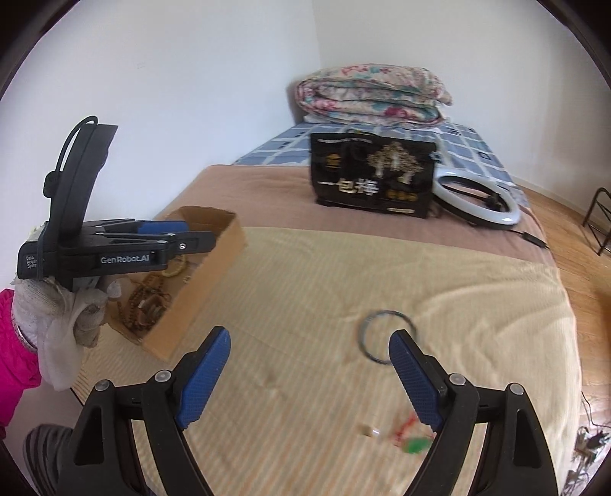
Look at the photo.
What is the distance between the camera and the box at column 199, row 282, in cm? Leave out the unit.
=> 30.2
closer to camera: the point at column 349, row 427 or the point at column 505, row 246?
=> point at column 349, row 427
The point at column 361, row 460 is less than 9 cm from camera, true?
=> no
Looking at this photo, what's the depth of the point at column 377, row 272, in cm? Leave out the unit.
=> 32.7
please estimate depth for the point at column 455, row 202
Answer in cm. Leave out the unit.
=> 37.8
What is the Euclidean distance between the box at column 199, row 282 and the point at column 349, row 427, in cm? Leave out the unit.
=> 26.1
